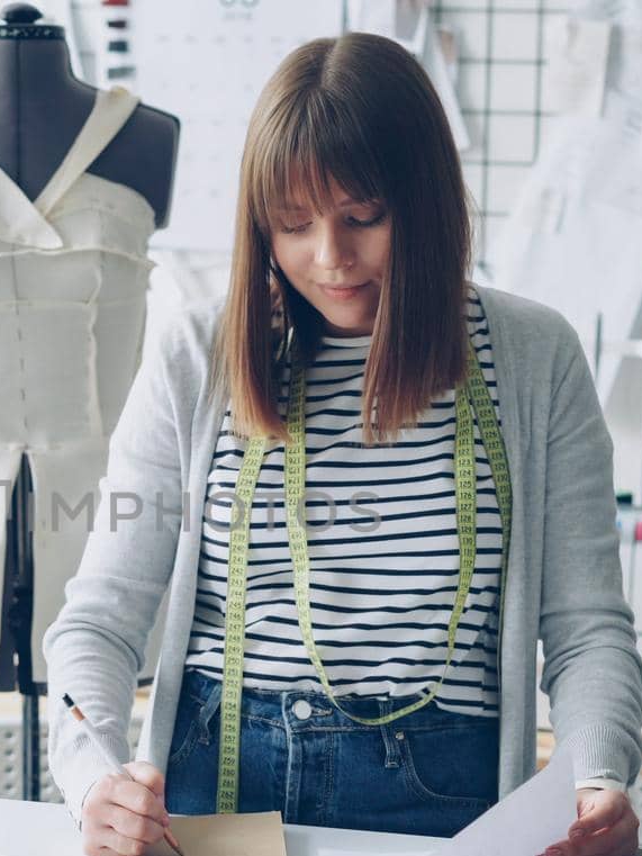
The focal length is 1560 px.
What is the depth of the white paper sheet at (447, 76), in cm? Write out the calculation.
Opposite edges: (420, 6), (472, 142)
Actual size ~ 25.6 cm
Size in pixels = sqrt((472 - 420)**2 + (142 - 6)**2) = 146 px
Distance from the camera = focal length * actual size / size in pixels = 1560 * 25.6 / 146 = 273.5 cm
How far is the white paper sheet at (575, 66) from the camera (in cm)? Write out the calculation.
Opposite edges: (584, 17), (572, 116)
Actual size ~ 17.0 cm
Size in pixels = sqrt((584 - 572)**2 + (116 - 17)**2) = 100 px
Distance from the camera = focal length * actual size / size in pixels = 1560 * 17.0 / 100 = 265.2 cm
